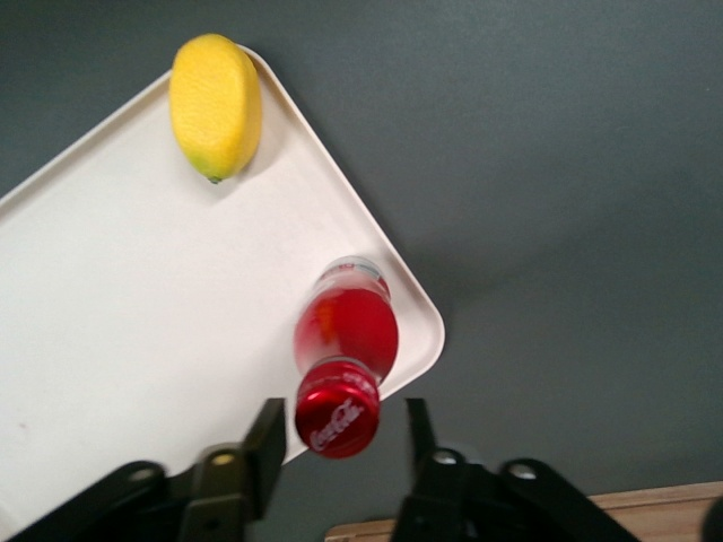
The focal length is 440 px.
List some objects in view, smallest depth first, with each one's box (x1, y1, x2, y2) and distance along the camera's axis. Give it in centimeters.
1. red coca-cola bottle: [294, 256, 399, 458]; 17.8 cm
2. yellow lemon: [169, 34, 262, 183]; 24.6 cm
3. brown wooden board: [325, 482, 723, 542]; 31.3 cm
4. white tray: [0, 50, 444, 528]; 31.3 cm

